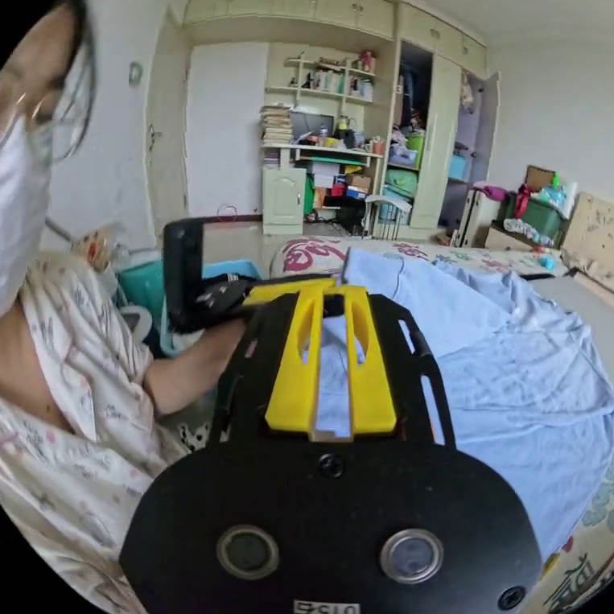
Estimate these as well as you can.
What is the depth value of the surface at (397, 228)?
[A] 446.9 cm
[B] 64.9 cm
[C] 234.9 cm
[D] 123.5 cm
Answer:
C
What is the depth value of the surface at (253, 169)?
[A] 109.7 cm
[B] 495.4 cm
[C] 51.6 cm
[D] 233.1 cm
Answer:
D
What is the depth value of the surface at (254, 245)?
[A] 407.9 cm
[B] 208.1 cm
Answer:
B
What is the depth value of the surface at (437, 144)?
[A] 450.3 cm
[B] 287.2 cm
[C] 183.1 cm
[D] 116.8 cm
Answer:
C
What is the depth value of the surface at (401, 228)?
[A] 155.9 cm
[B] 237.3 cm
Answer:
B
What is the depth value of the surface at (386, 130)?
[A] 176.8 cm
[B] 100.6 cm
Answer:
A
